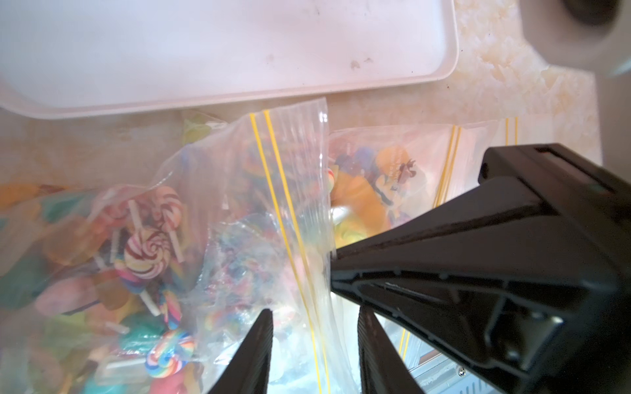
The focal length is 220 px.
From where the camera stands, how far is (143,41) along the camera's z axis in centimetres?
15.3

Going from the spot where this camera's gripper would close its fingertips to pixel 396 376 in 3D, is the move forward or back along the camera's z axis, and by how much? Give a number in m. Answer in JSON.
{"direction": "back", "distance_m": 0.034}

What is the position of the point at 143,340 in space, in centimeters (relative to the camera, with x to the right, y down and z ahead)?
(-9.5, 7.9, 12.5)

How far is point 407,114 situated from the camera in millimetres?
233

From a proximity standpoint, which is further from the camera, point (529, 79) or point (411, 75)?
point (529, 79)

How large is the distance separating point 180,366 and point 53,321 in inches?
2.66

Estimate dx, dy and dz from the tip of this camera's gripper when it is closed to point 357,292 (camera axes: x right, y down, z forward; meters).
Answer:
(0.021, -0.008, 0.005)

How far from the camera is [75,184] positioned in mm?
145

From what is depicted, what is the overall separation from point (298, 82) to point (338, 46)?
5.3 centimetres

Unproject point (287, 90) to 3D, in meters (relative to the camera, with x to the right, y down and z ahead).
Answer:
(-0.020, -0.082, 0.187)

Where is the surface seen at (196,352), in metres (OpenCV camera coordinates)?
(-0.072, 0.094, 0.138)

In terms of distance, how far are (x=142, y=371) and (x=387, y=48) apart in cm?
30.5

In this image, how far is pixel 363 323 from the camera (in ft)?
0.277

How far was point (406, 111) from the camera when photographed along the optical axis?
233mm

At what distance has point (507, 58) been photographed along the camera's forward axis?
0.938 ft

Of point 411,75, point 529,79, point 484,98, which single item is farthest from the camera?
point 529,79

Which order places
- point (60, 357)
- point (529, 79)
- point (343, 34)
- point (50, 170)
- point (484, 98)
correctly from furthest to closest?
point (529, 79) > point (484, 98) > point (343, 34) > point (50, 170) > point (60, 357)

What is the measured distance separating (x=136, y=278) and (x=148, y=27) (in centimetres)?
15.6

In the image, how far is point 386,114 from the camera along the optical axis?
0.736 feet

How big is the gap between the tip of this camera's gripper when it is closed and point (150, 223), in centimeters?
10.3

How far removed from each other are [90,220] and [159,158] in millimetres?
58

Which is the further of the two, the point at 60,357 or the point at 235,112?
the point at 235,112

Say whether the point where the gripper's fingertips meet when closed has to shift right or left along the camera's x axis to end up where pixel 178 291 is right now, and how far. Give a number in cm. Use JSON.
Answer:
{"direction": "left", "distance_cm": 7.9}

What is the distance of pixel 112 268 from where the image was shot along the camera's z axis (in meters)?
0.118

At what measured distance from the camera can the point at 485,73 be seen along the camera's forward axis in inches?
10.73

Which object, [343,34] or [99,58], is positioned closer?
[99,58]

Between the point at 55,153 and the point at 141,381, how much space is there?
143 millimetres
